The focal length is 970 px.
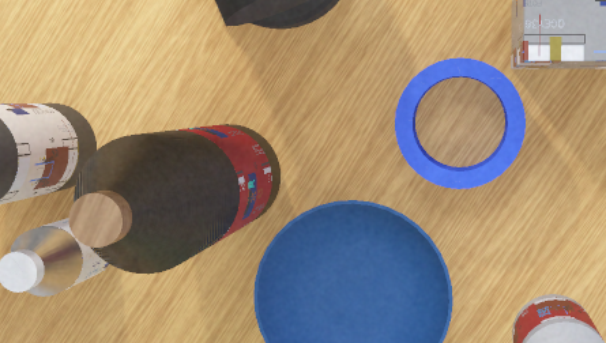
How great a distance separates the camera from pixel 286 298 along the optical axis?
0.835 m

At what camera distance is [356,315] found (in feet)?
2.747

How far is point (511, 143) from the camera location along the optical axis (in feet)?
2.499

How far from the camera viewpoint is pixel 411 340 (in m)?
0.819

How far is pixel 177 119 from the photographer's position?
0.854m

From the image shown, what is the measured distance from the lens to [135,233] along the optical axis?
0.569 meters
